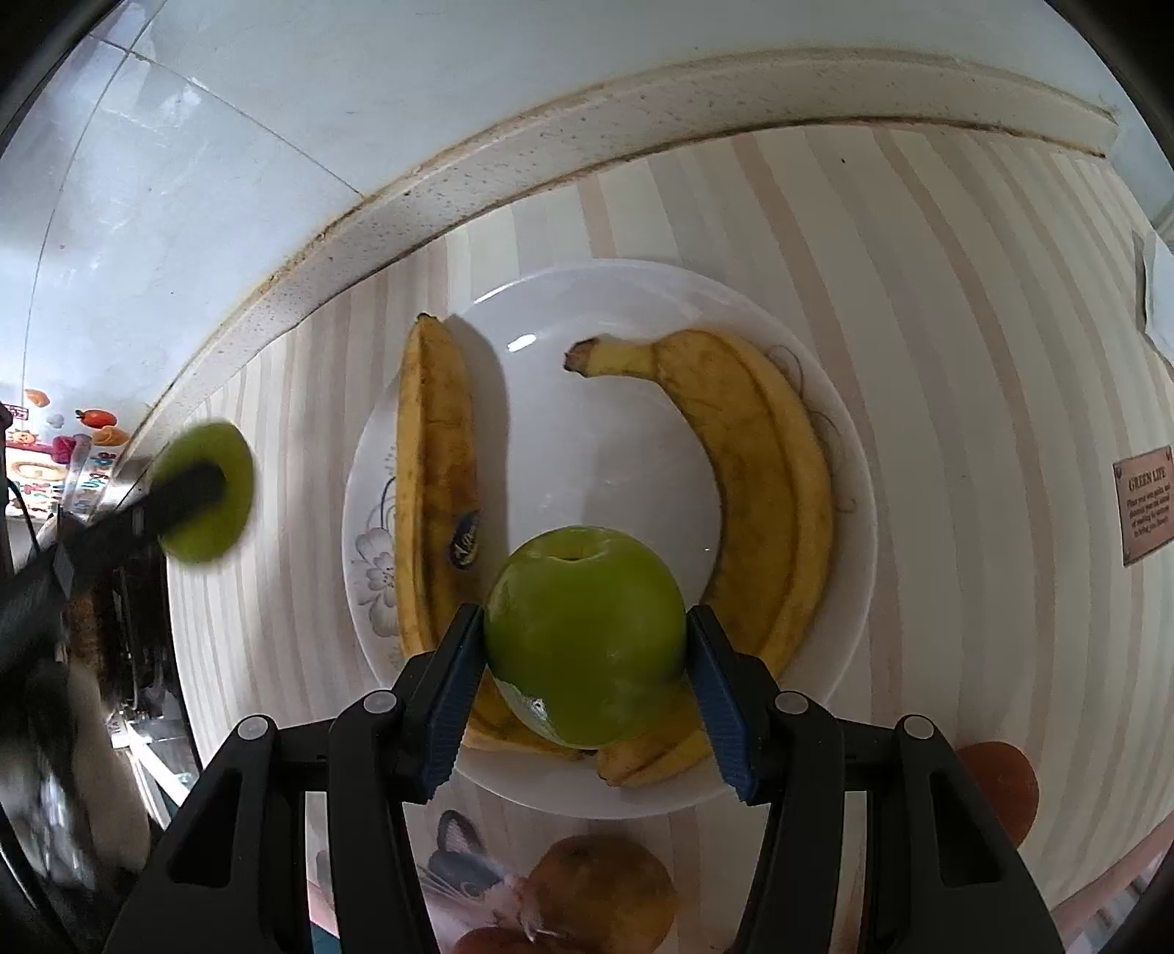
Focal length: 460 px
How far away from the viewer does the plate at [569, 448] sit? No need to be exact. Along the camera's viewing axis, the plate at [569, 448] is 7 inches out.
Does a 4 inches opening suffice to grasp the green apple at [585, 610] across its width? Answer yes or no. Yes.
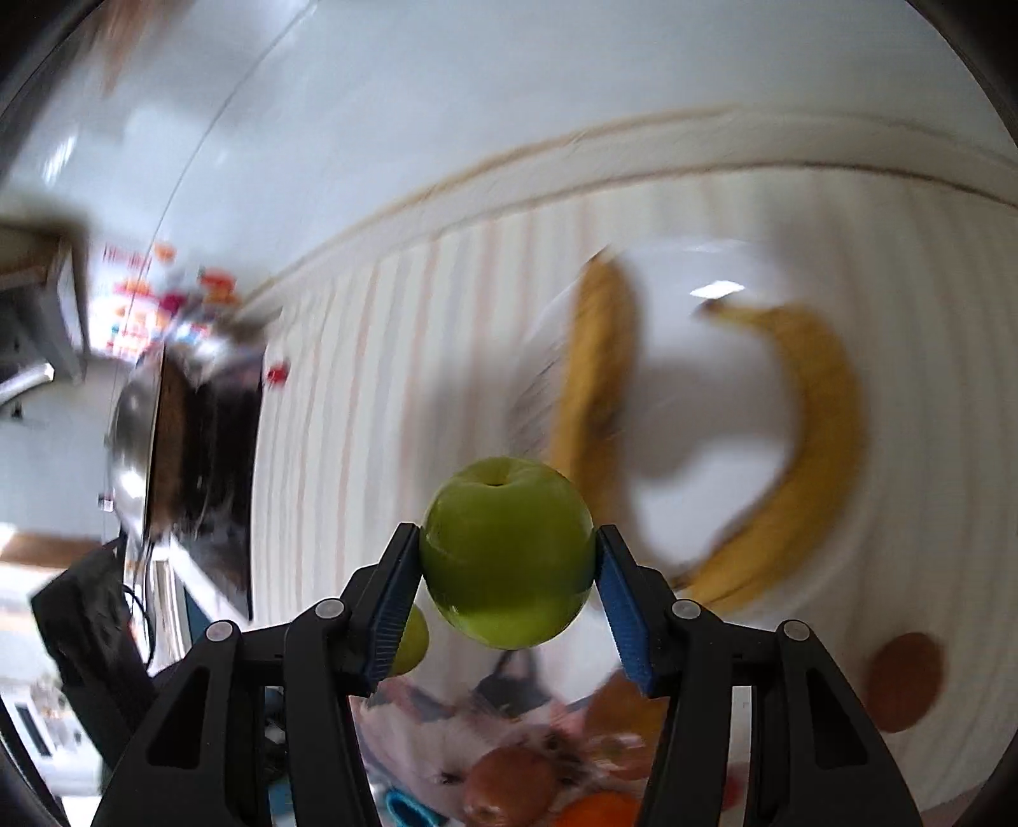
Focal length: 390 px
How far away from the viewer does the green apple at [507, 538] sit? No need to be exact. Along the camera's viewing axis, the green apple at [507, 538] is 4 inches out.
